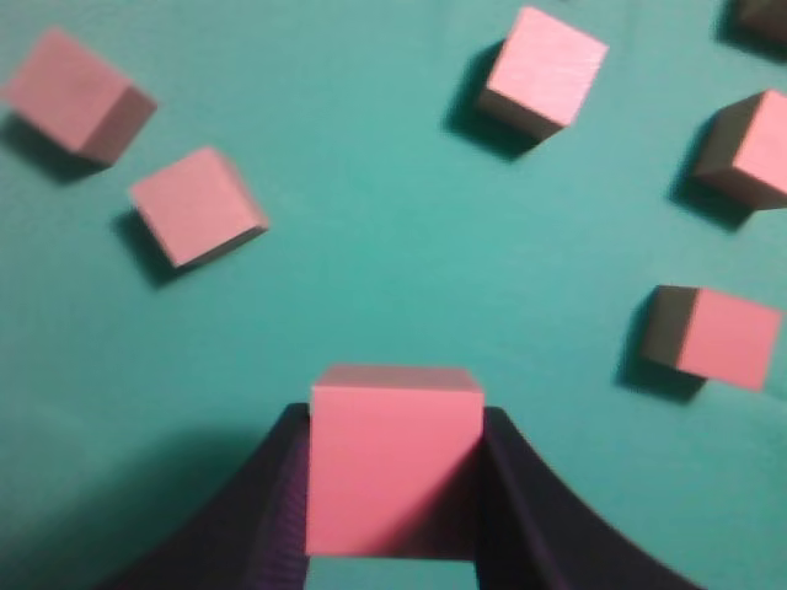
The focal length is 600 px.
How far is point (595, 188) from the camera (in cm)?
23.1
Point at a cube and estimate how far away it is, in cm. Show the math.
Position in the image: (64, 91)
Opposite edges: (50, 138), (105, 63)
Apparent size = √((105 - 50)² + (138 - 63)²) = 93 px
Actual size ≈ 3.0 cm
Distance = focal length · actual size / apparent size = 600 · 3.0 / 93 = 19.4 cm
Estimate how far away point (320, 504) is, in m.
0.105
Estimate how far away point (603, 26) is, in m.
0.231
